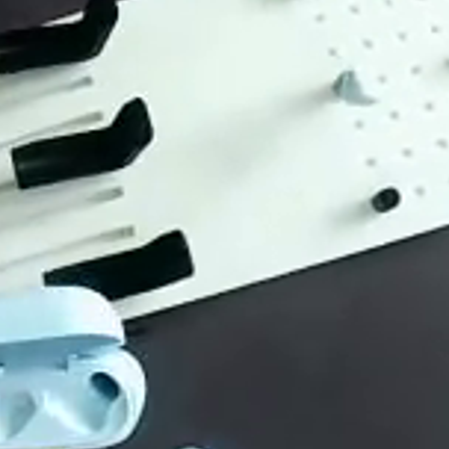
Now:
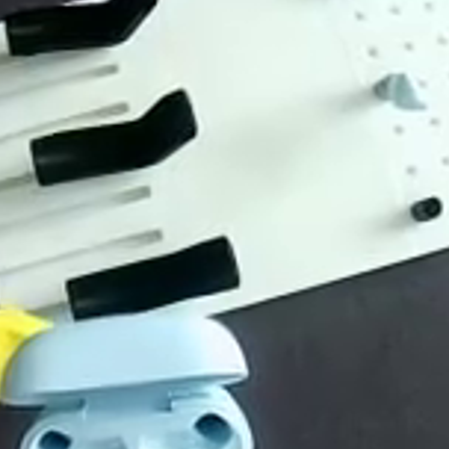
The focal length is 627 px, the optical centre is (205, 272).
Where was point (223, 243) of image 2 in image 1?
[177, 236]
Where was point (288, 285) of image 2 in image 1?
[250, 275]
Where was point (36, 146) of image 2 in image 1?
[17, 153]
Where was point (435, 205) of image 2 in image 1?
[393, 195]
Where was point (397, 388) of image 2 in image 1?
[363, 373]
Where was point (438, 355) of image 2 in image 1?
[405, 342]
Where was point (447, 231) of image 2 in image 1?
[409, 221]
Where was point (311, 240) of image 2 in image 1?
[272, 233]
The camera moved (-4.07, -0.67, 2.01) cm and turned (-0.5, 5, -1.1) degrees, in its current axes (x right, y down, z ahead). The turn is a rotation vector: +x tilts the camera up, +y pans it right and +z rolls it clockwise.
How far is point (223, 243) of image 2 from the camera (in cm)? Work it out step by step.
Same point in image 1: (177, 236)
Lens distortion: small
Without the rotation = (177, 236) rotated by (0.5, -5, 1.1) degrees = (123, 229)
Parallax in x = 123 - 223 = -100 px
Pixels from centre = 123 - 205 = -82 px
Depth = (focal length * move right - pixels from centre * move ahead) / parallax = (627 * (-4.07) - (-82) * 2.01) / (-100) = (-2551.89 - (-164.82)) / (-100) = -2387.07 / (-100) = 23.9 cm
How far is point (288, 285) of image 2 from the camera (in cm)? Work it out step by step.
Same point in image 1: (250, 275)
Lens distortion: small
Without the rotation = (250, 275) rotated by (0.5, -5, 1.1) degrees = (195, 270)
Parallax in x = 195 - 288 = -93 px
Pixels from centre = 195 - 205 = -10 px
Depth = (focal length * move right - pixels from centre * move ahead) / parallax = (627 * (-4.07) - (-10) * 2.01) / (-93) = (-2551.89 - (-20.1)) / (-93) = -2531.79 / (-93) = 27.2 cm
